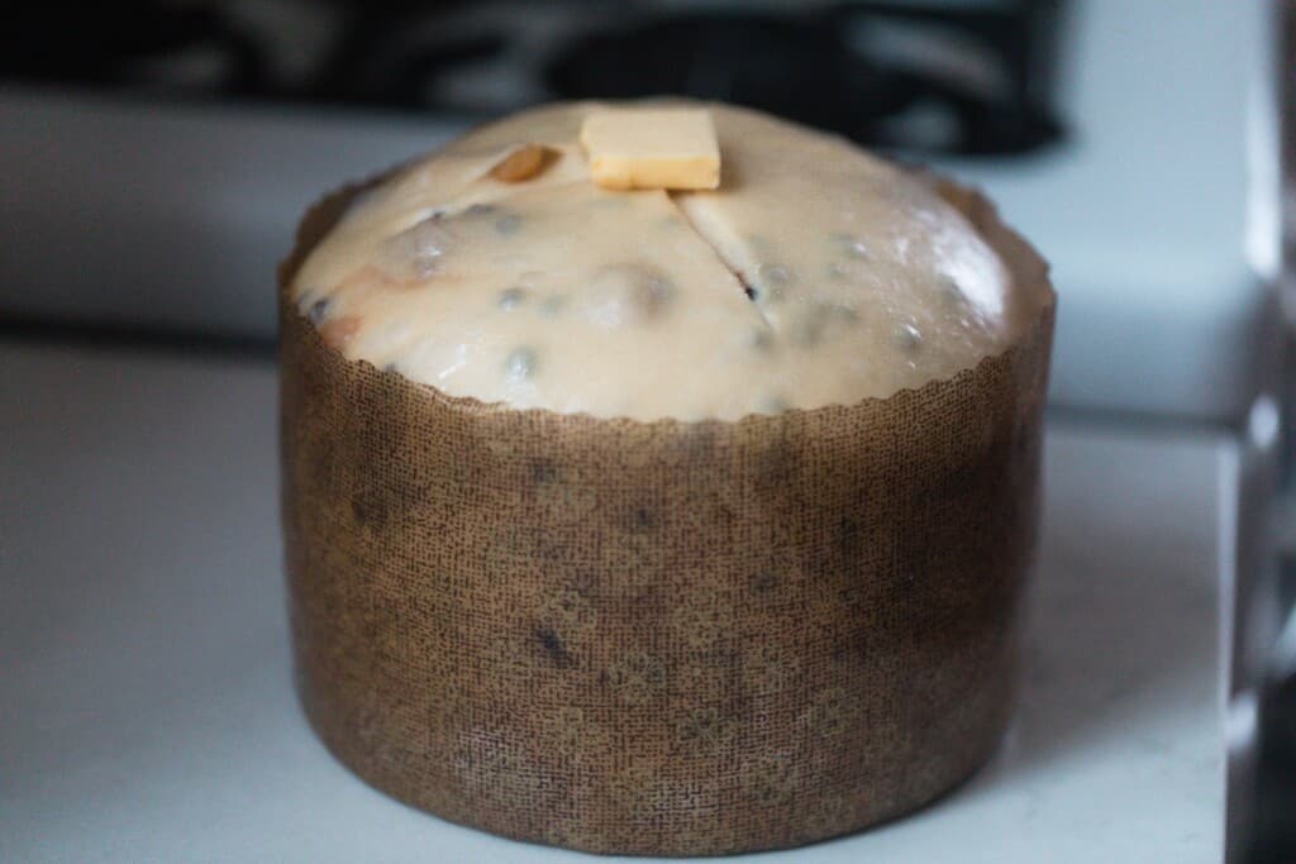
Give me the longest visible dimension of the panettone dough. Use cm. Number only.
16.4

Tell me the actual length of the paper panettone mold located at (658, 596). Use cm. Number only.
15.8

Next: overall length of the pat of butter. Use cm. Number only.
3.1

